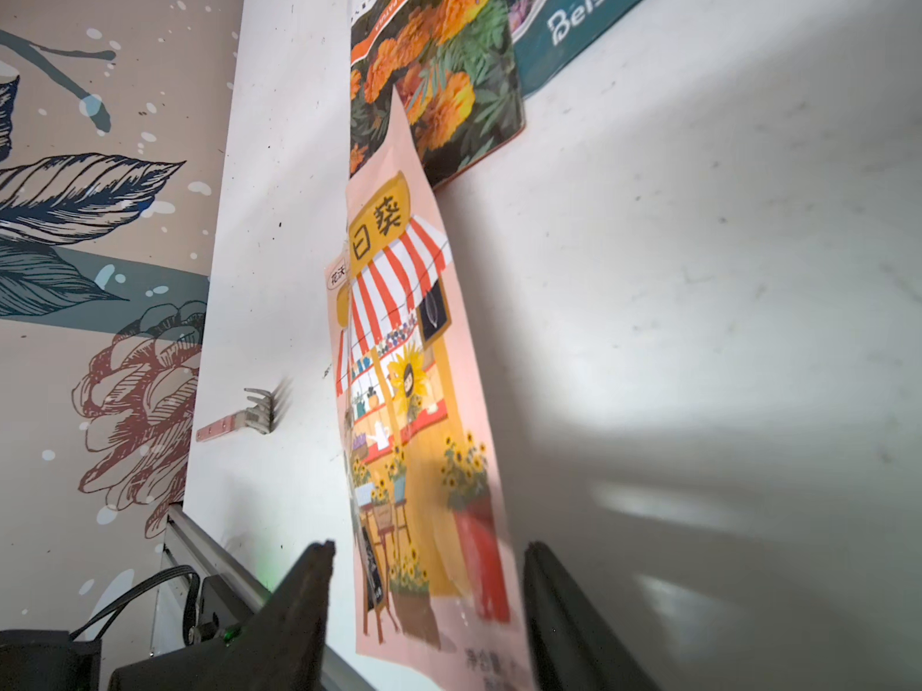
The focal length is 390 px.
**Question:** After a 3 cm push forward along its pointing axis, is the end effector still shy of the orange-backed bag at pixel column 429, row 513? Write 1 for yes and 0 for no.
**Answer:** 0

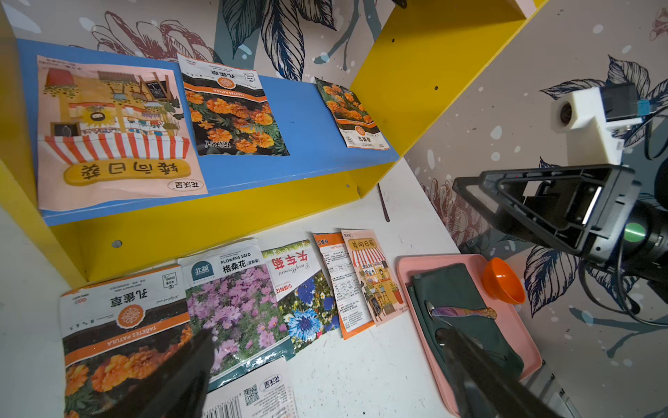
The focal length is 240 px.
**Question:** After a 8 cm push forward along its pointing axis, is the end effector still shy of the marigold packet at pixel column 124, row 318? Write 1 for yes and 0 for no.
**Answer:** 1

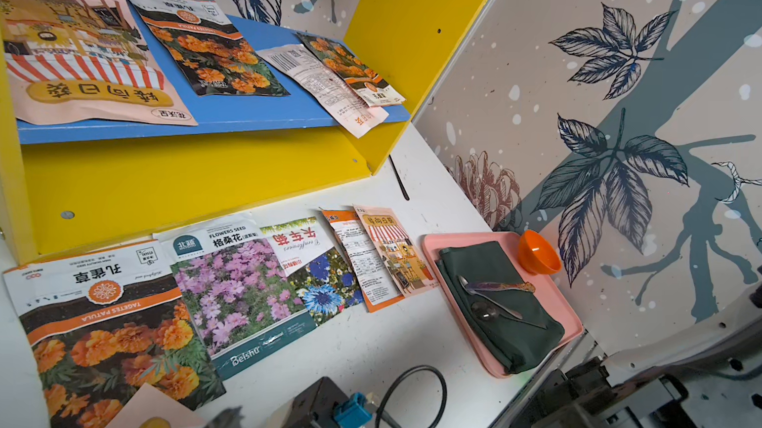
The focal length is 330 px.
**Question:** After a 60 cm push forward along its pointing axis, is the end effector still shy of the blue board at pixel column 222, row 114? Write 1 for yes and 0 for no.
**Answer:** 0

